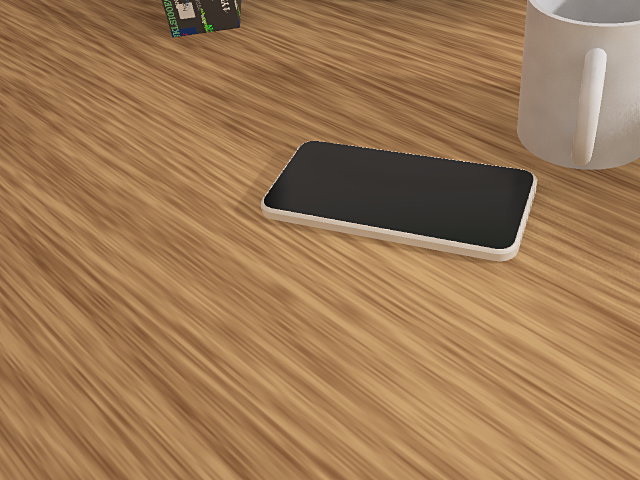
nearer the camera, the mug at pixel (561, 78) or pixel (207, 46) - the mug at pixel (561, 78)
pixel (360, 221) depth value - 37.3 centimeters
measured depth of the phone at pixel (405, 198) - 38.2 centimeters
